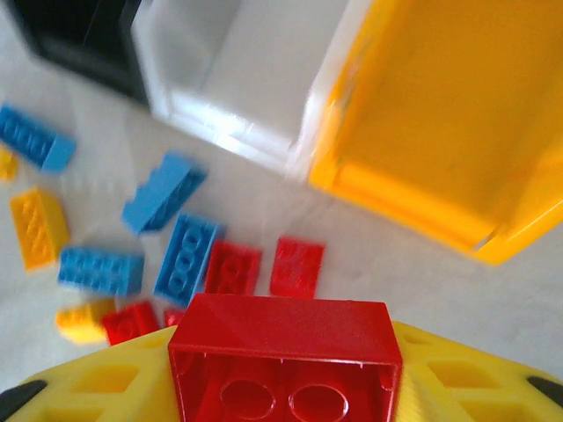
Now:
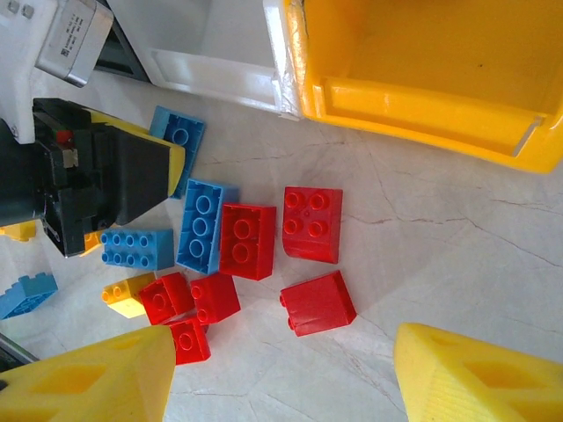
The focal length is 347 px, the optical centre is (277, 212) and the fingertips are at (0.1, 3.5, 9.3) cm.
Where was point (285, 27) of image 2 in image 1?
[321, 118]
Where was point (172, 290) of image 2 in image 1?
[142, 321]
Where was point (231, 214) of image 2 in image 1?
[221, 255]
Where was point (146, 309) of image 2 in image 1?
[109, 337]
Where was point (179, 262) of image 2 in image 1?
[156, 294]
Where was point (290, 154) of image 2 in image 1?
[281, 205]
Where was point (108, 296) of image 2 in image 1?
[64, 321]
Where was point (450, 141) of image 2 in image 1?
[430, 227]
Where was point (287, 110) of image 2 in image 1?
[294, 173]
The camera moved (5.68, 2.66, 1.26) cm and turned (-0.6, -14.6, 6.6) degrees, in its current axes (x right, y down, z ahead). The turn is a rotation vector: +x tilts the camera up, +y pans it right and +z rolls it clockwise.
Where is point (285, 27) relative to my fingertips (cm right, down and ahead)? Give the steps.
In image 1: (321, 118)
Lens distortion: small
Without the rotation = (321, 118) rotated by (0.6, 14.6, -6.6) degrees = (404, 98)
Shift in x = 404 − 285 = 119 px
Pixels from centre = 404 − 277 = 127 px
Depth = (focal length × move right − pixels from centre × move ahead) ÷ shift = (347 × 5.68 − 127 × 1.26) ÷ 119 = (1970.96 − 160.02) ÷ 119 = 1810.94 ÷ 119 = 15.2 cm
Right of the camera = (x − centre x) × depth ÷ focal length = (285 − 277) × 15.2 ÷ 347 = 0.4 cm
Down from the camera = (y − centre y) × depth ÷ focal length = (27 − 212) × 15.2 ÷ 347 = -8.1 cm
From the fingertips = (right, down, depth) − fingertips = (0.4, -8.1, 15.2) − (0.1, 3.5, 9.3) = (0.3, -11.6, 5.9) cm
Would closing now pinch that exact spot? no
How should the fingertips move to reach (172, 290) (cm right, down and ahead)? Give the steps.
In image 1: (142, 321)
Lens distortion: small
Without the rotation = (142, 321) rotated by (0.6, 14.6, -6.6) degrees = (249, 320)
Shift in x = 249 − 172 = 77 px
Pixels from centre = 249 − 277 = -28 px
Depth = (focal length × move right − pixels from centre × move ahead) ÷ shift = (347 × 5.68 − (-28) × 1.26) ÷ 77 = (1970.96 − (-35.28)) ÷ 77 = 2006.24 ÷ 77 = 26.1 cm
Right of the camera = (x − centre x) × depth ÷ focal length = (172 − 277) × 26.1 ÷ 347 = -7.9 cm
Down from the camera = (y − centre y) × depth ÷ focal length = (290 − 212) × 26.1 ÷ 347 = 5.9 cm
From the fingertips = (right, down, depth) − fingertips = (-7.9, 5.9, 26.1) − (0.1, 3.5, 9.3) = (-8.0, 2.4, 16.8) cm
Would closing now pinch that exact spot? no
